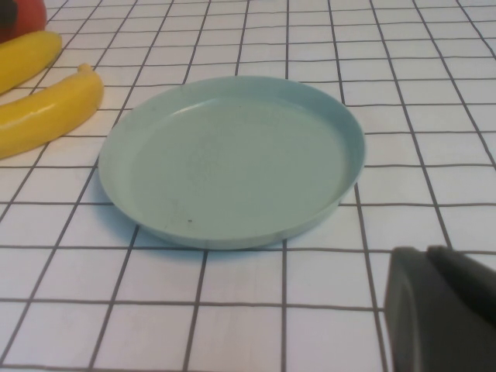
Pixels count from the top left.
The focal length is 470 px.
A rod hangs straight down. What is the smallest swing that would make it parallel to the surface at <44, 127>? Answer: 4 degrees
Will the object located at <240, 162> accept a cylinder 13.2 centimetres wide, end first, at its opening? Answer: Yes
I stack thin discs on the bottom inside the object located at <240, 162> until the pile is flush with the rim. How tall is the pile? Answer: 1.5 centimetres
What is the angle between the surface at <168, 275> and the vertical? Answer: 90 degrees
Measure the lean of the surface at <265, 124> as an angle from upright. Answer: 90 degrees
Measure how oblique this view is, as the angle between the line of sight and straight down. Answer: 49 degrees
